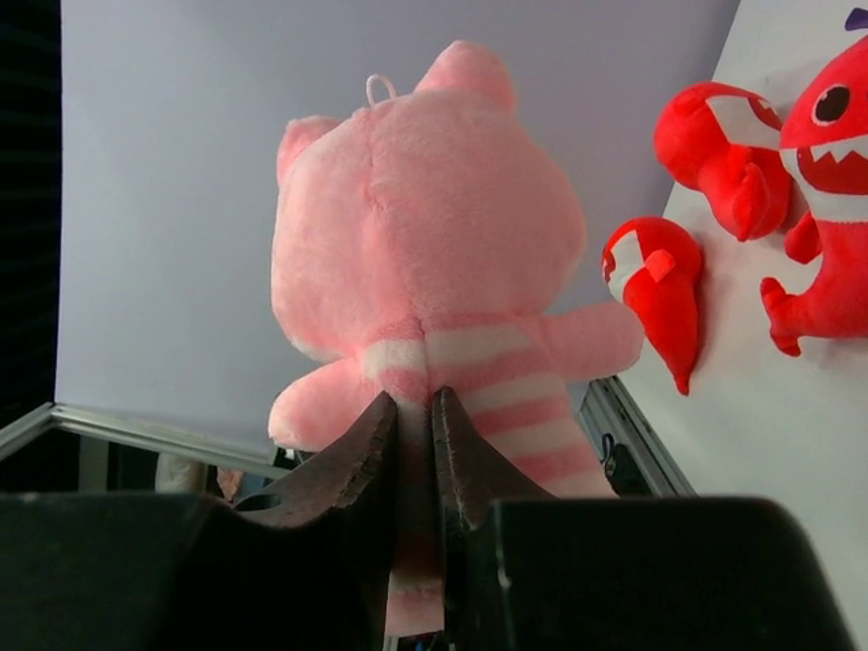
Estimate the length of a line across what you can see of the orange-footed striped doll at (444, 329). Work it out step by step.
Real size ≈ 11.9 cm
Edge pixels: (269, 429), (582, 251)
Size in pixels = √((582 - 269)² + (429 - 251)²) = 360 px
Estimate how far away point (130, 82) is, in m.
0.78
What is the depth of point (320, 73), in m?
0.76
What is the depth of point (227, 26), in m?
0.75
